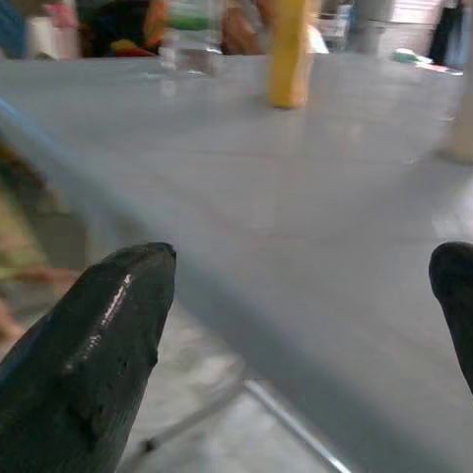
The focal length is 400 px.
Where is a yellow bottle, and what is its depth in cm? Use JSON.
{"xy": [288, 86], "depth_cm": 43.1}
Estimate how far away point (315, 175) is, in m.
0.299
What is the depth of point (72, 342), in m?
0.060
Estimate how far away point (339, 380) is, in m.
0.145
